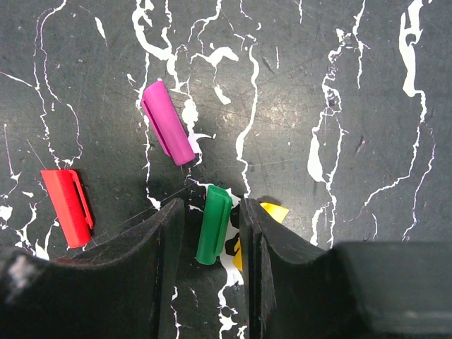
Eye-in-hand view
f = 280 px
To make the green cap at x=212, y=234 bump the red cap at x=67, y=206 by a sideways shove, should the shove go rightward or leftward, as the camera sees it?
leftward
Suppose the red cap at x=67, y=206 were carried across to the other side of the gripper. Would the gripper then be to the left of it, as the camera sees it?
yes
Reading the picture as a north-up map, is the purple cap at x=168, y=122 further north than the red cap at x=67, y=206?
yes
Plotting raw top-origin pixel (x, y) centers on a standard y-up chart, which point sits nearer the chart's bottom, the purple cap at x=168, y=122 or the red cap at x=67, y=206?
the purple cap
